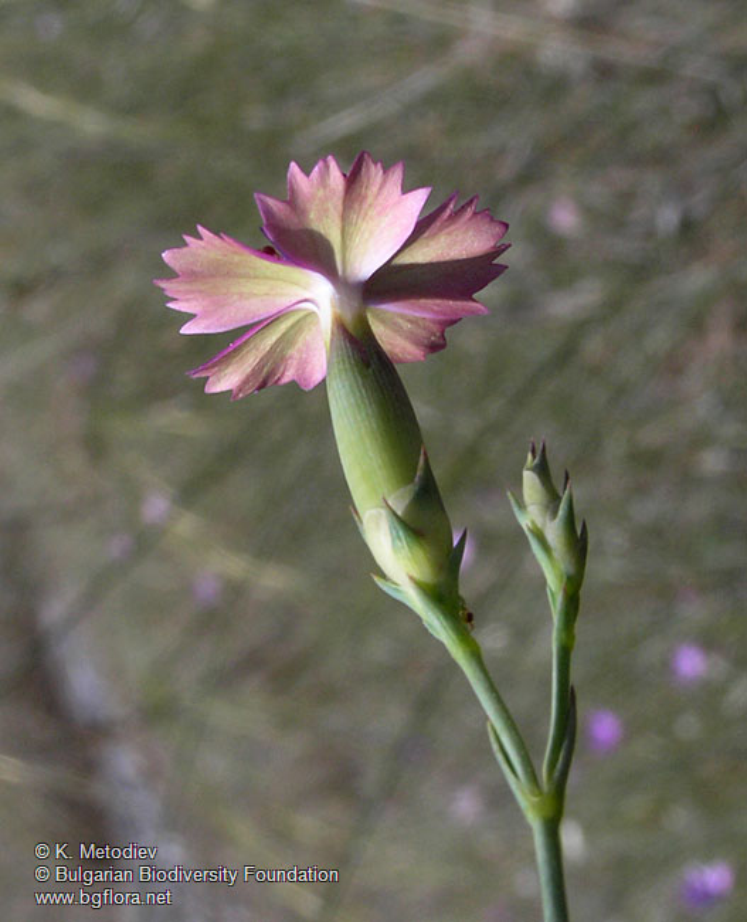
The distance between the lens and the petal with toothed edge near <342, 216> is 10.0 cm.
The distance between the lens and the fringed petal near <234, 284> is 10.1 cm.
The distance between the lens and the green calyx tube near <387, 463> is 10.4 cm.
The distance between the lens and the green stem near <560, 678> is 10.0 cm.
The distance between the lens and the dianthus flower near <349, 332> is 10.5 cm.
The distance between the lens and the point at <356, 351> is 10.5 cm.
